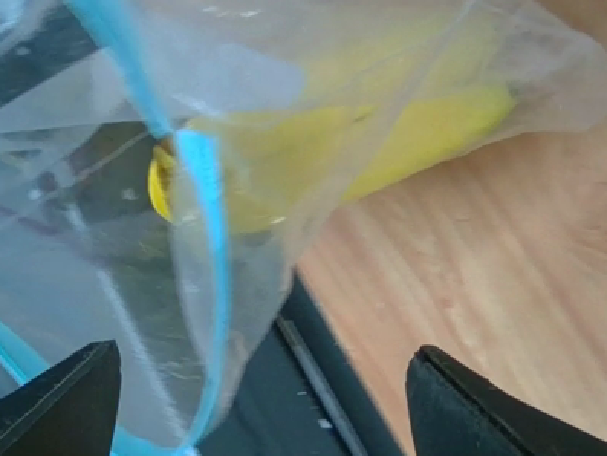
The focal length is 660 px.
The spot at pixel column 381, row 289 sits 39 centimeters from the camera.
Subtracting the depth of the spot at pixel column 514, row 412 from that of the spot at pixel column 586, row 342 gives 23 centimeters.
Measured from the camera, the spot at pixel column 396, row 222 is 38 centimeters away.
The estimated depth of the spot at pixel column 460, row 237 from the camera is 36 centimeters.
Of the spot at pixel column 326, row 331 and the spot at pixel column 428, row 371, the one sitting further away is the spot at pixel column 326, row 331.
